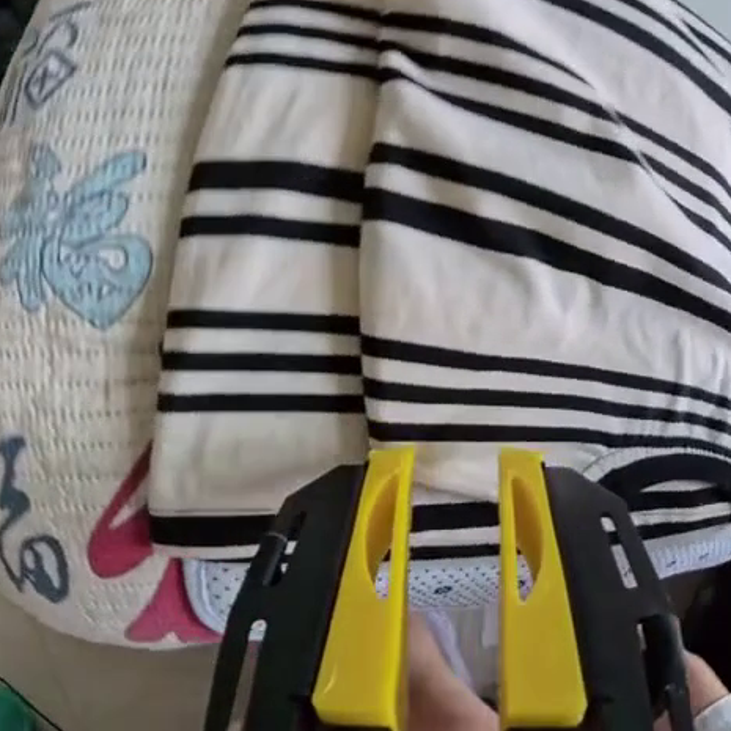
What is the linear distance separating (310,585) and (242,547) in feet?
0.418

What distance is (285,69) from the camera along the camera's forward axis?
0.184 metres

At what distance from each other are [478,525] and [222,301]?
0.160 metres

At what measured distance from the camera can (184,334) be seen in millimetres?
184

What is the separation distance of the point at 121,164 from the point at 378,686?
0.729 ft

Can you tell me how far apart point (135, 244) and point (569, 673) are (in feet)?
0.714

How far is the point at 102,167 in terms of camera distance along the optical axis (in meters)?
0.181

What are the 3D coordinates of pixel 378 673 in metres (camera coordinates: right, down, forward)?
(0.000, 0.049, 0.060)

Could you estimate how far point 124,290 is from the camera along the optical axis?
18.9cm

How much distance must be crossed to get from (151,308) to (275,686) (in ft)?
0.574

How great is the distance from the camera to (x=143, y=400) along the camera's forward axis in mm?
194

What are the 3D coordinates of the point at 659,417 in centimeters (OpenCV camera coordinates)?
(17.5, 2.6, 22.5)

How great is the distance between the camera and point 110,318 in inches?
7.45

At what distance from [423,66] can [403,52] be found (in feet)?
0.042

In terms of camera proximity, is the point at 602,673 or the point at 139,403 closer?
the point at 602,673

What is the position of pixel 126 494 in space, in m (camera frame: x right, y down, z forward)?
(-0.114, 0.055, 0.188)

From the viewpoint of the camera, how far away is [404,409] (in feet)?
0.633

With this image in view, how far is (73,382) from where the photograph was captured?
18.6cm

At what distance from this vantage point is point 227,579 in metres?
0.197
